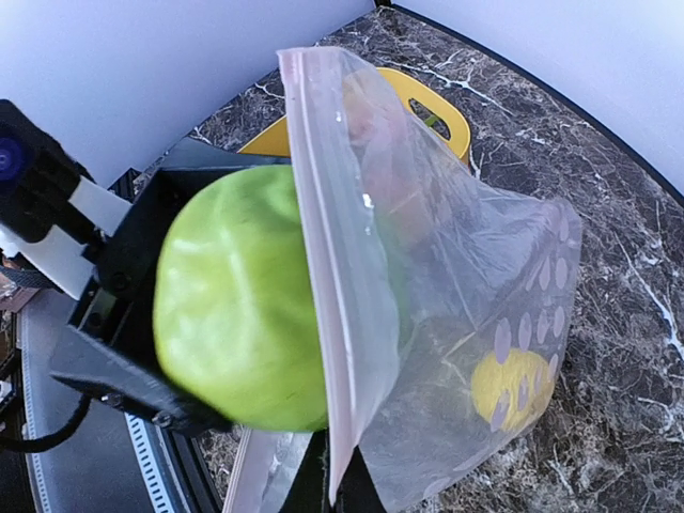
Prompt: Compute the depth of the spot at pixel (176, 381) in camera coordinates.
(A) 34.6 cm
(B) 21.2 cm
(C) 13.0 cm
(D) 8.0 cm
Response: D

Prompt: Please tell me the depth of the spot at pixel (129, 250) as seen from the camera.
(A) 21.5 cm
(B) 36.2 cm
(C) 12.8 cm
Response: C

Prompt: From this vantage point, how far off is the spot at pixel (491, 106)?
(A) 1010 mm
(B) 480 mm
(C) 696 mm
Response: B

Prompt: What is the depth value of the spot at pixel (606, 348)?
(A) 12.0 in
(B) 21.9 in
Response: A

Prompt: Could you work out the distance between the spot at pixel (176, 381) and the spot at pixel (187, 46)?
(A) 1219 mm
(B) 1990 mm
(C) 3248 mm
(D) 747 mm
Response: D

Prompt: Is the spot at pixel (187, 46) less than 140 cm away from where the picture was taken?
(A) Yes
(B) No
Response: A

